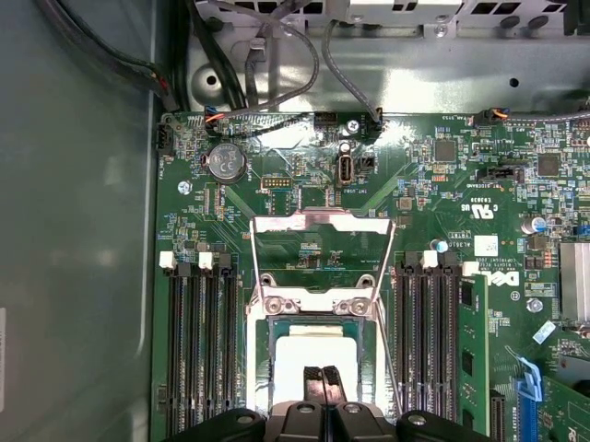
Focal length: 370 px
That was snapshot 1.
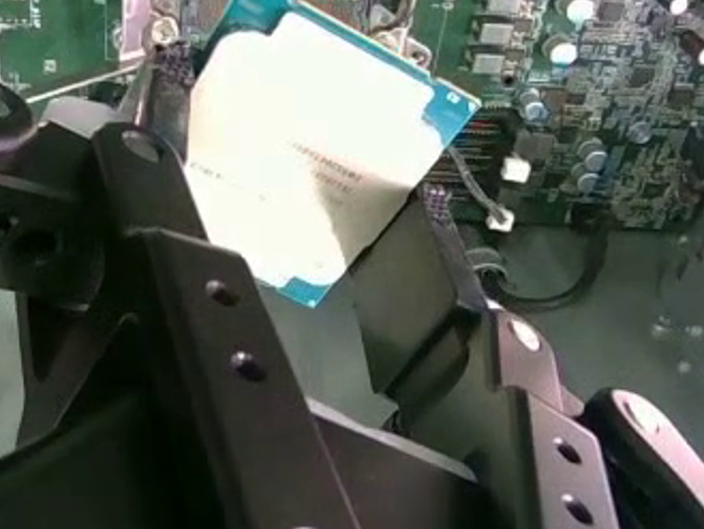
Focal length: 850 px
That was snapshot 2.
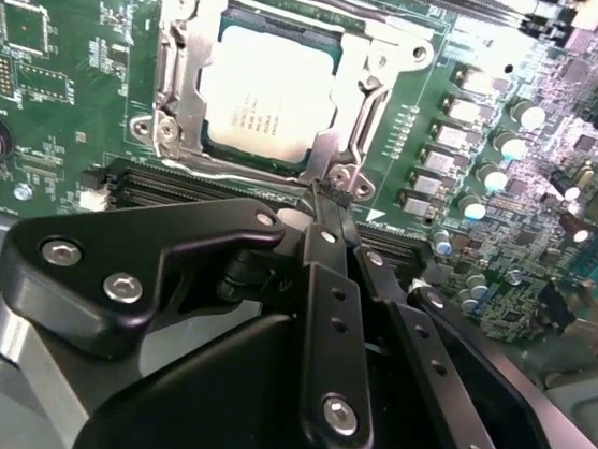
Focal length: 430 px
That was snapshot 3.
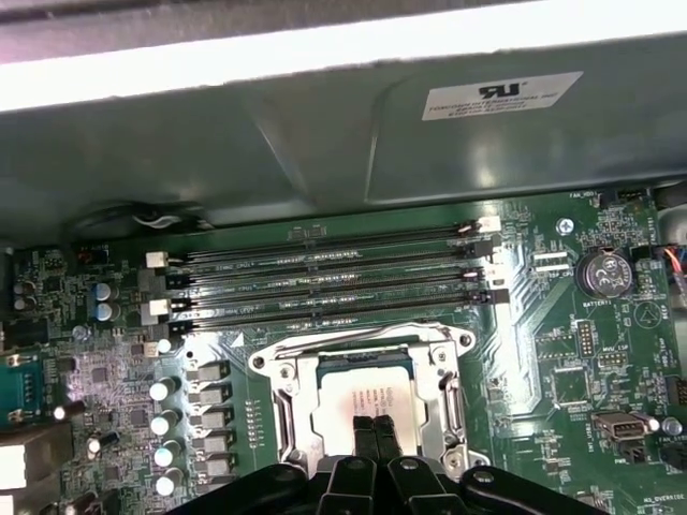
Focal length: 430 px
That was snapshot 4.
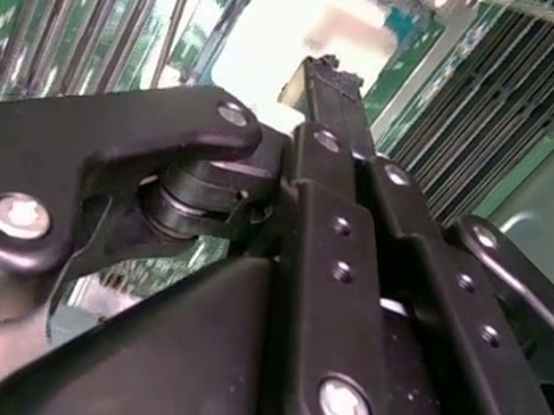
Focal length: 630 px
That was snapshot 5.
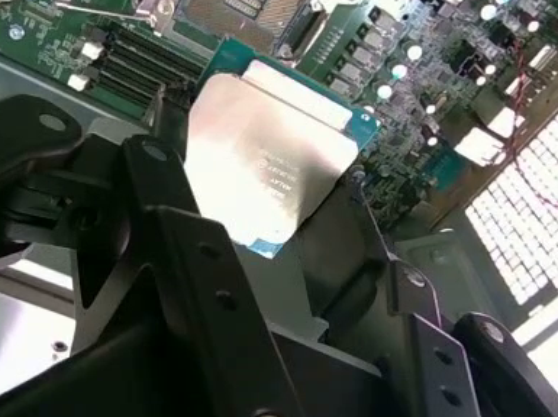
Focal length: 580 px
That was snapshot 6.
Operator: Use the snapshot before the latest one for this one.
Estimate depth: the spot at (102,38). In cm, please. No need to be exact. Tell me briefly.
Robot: 18 cm from the camera.
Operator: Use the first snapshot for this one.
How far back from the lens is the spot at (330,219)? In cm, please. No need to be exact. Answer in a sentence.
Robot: The camera is 15 cm from the spot at (330,219).
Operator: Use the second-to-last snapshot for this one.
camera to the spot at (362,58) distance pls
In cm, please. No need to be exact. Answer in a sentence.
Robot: It's about 18 cm away.
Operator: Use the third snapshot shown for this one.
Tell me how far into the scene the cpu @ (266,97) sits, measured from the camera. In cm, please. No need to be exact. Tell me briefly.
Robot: Around 15 cm.
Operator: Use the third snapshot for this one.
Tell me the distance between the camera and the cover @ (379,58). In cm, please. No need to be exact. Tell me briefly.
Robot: Estimated at 15 cm.
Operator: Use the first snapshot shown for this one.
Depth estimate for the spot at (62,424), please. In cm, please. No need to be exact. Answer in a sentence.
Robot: Its depth is about 13 cm.
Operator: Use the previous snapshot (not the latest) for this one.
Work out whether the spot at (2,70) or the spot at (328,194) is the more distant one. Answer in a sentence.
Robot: That's the spot at (2,70).
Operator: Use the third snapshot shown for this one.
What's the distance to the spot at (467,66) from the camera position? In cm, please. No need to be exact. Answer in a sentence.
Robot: That's 15 cm.
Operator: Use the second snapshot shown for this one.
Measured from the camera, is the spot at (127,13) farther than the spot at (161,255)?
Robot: Yes
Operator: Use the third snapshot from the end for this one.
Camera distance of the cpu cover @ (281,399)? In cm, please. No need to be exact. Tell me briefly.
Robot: Estimated at 19 cm.
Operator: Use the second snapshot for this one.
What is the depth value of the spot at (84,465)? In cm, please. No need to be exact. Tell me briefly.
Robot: Estimated at 7 cm.
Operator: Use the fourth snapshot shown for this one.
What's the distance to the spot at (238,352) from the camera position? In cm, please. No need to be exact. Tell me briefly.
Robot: Estimated at 19 cm.
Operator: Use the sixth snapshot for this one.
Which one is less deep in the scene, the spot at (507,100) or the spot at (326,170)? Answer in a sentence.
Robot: The spot at (326,170) is closest.
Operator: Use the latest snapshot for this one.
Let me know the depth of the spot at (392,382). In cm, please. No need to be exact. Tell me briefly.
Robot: About 10 cm from the camera.
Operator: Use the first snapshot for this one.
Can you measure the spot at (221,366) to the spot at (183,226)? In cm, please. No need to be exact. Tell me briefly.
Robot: Roughly 8 cm in a straight line.
